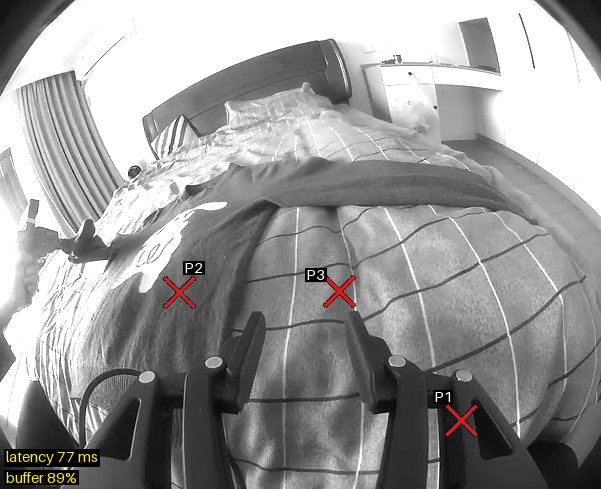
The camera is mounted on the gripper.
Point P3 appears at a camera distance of 6.7 inches.
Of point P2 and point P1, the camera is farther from point P2.
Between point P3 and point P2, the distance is 6.0 inches.
